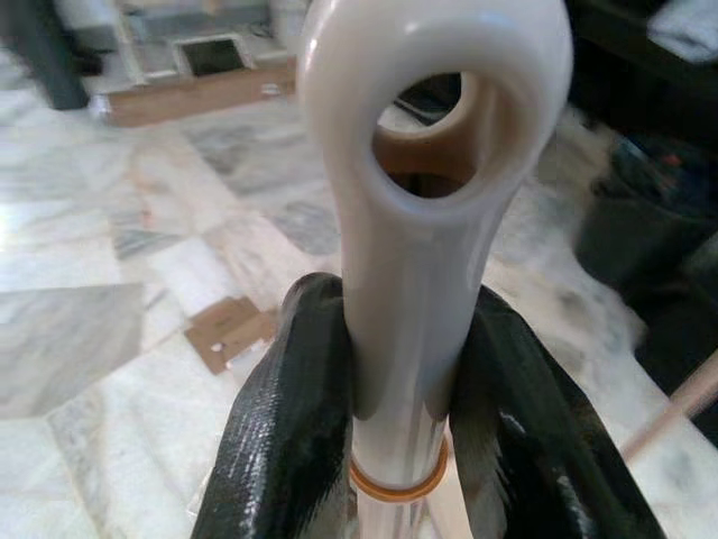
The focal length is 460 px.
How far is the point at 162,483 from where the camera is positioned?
0.783 meters

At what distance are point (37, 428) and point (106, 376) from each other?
0.136 m

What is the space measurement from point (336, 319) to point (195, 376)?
924mm

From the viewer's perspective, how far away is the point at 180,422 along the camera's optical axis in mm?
850

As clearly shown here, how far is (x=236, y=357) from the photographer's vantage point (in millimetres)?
915

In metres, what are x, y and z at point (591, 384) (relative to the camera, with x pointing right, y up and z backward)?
(0.467, -0.242, -0.930)

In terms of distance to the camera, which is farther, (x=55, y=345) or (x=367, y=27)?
(x=55, y=345)

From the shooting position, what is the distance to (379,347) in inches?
2.84

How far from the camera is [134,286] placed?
3.431 feet

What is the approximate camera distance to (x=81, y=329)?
967 mm

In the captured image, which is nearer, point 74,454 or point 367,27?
point 367,27

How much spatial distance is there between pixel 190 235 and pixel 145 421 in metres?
0.488

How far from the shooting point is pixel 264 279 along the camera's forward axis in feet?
3.542

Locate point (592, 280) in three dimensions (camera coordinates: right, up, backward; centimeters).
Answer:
(56.8, -3.3, -112.8)

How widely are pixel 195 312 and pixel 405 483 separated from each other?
987mm

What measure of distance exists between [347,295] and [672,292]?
3.477 ft

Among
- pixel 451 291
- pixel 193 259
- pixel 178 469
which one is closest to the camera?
pixel 451 291

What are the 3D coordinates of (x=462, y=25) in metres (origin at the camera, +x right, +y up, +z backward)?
(0.017, 0.041, -0.077)

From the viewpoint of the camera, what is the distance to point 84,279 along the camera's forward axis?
105.3 centimetres

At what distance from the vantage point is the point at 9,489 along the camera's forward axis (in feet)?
2.525

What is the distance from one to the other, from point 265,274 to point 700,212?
94.2cm

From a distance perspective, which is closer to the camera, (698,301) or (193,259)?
(698,301)

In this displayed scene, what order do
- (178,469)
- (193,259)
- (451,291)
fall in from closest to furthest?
1. (451,291)
2. (178,469)
3. (193,259)
